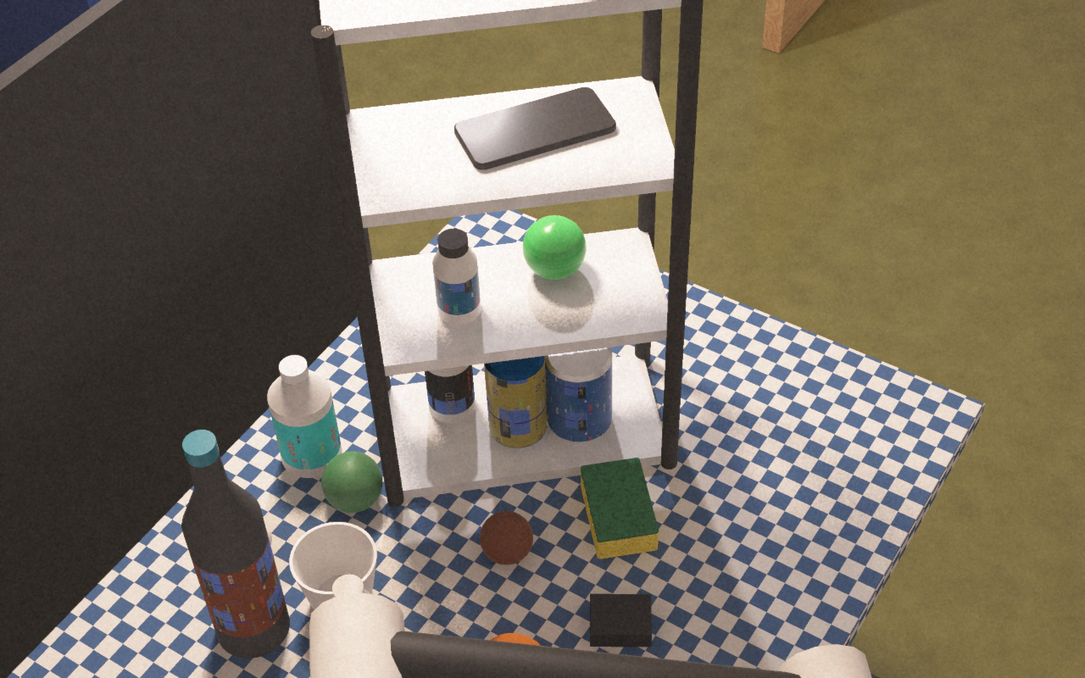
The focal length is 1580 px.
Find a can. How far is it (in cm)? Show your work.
Location: (579, 393)
Edges: (546, 394), (611, 394)
Size in the image = 611 - 546 = 65 px
Actual size: about 7.1 cm
Distance from the camera = focal length * actual size / size in the image = 1580 * 7.1 / 65 = 172.6 cm
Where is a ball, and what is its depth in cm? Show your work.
Location: (554, 247)
Edges: (526, 233), (582, 261)
Size in the image = sqrt((582 - 526)^2 + (261 - 233)^2) = 63 px
Actual size: about 6.5 cm
Distance from the camera = focal length * actual size / size in the image = 1580 * 6.5 / 63 = 163.0 cm
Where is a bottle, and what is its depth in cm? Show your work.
Location: (303, 419)
Edges: (273, 423), (334, 409)
Size in the image = sqrt((334 - 273)^2 + (423 - 409)^2) = 63 px
Actual size: about 6.6 cm
Distance from the camera = focal length * actual size / size in the image = 1580 * 6.6 / 63 = 165.5 cm
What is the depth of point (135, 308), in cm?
190.8
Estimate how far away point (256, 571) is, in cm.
151.6
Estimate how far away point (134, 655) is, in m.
1.614
